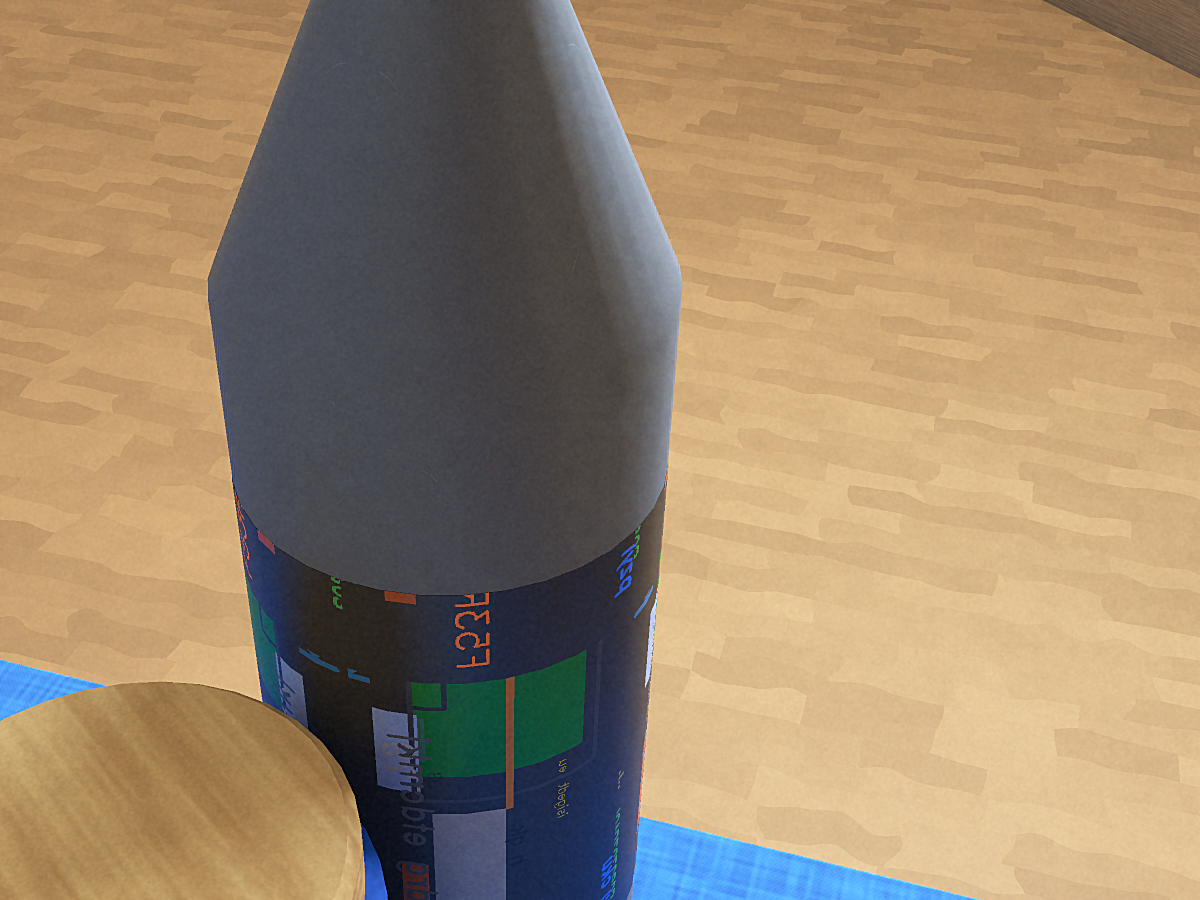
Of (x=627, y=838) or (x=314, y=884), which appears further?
(x=627, y=838)

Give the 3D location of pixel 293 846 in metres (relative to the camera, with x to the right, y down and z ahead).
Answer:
(-0.048, 0.062, 0.237)

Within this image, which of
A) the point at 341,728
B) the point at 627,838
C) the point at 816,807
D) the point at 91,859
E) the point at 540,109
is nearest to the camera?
the point at 540,109

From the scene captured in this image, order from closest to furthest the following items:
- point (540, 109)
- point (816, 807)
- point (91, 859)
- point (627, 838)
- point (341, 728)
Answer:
point (540, 109)
point (91, 859)
point (341, 728)
point (627, 838)
point (816, 807)

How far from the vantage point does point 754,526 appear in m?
1.714

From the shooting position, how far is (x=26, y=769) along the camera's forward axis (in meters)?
0.247

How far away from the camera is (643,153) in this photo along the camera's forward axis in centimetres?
244.7

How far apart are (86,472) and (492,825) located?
157.8cm

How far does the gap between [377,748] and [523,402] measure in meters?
0.077

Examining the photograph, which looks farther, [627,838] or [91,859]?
[627,838]

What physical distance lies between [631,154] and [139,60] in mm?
2632

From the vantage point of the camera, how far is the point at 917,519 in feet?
5.693

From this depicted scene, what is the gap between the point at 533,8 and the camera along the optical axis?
0.689 feet

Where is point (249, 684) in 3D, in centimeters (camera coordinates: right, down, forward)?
(-34.3, 22.9, 149.3)

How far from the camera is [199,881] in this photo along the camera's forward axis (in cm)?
23.1

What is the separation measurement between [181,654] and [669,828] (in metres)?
1.216

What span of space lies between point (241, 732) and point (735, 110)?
2433 mm

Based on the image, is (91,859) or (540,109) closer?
(540,109)

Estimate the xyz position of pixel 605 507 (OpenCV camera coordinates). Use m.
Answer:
(0.001, 0.009, 0.242)

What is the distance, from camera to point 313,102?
0.213 m

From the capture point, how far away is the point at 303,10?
2.869 meters

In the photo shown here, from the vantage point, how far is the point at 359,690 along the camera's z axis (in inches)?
10.03

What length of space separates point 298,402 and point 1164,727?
56.34 inches
